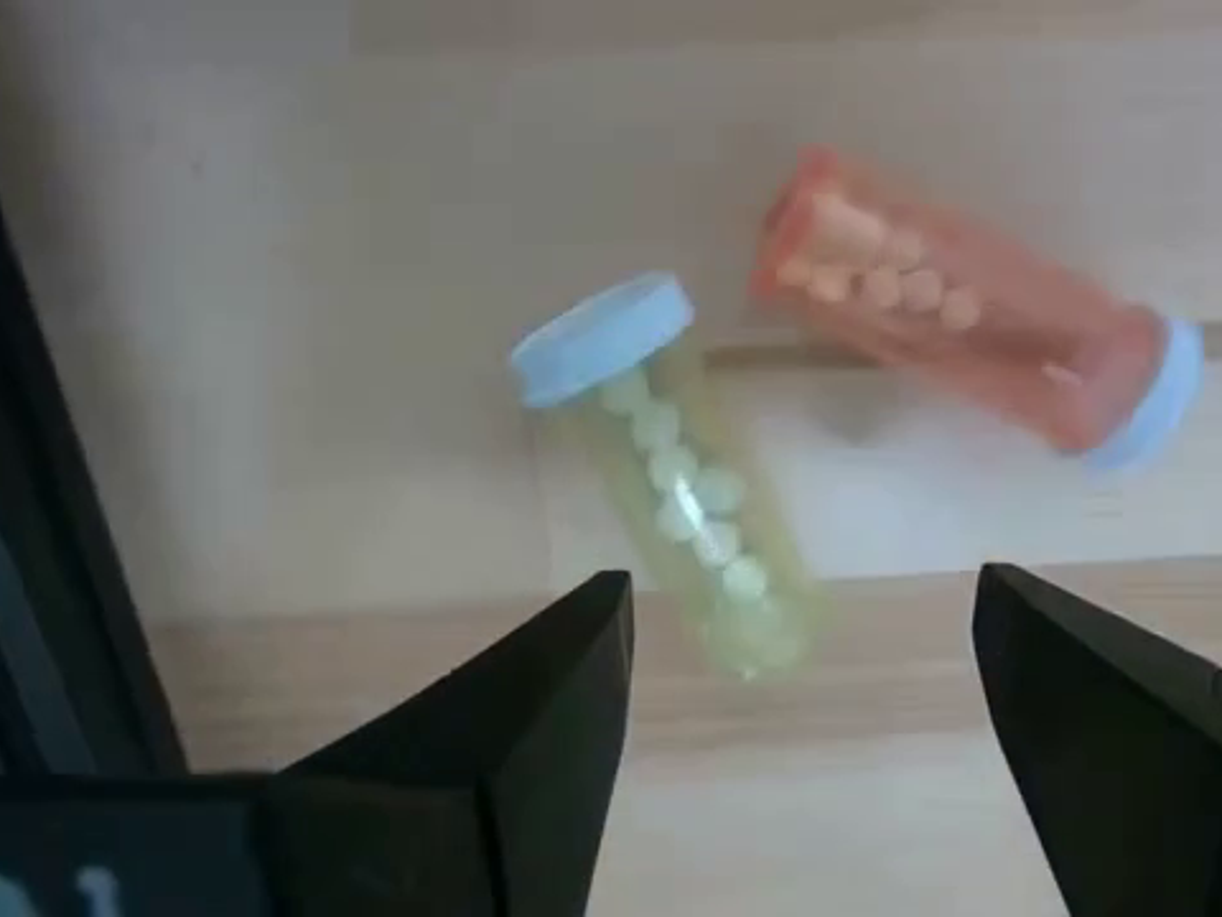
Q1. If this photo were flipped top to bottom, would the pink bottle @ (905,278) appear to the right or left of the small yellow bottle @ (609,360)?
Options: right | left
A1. right

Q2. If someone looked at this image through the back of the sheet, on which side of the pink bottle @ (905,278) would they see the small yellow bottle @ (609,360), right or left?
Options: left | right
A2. right

